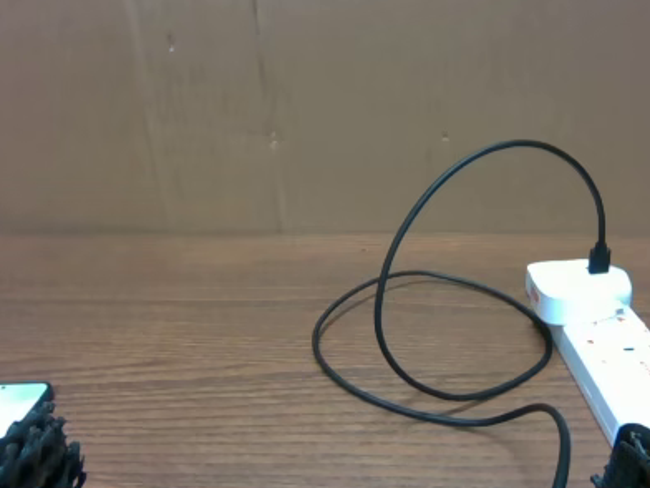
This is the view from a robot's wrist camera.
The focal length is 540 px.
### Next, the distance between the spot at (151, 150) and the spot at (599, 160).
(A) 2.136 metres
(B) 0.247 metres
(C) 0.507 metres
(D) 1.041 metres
(C)

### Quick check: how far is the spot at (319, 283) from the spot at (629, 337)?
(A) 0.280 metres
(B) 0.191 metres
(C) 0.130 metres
(A)

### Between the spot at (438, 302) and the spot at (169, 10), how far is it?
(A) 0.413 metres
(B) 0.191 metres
(A)

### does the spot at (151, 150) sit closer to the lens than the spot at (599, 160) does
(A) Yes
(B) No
(B)

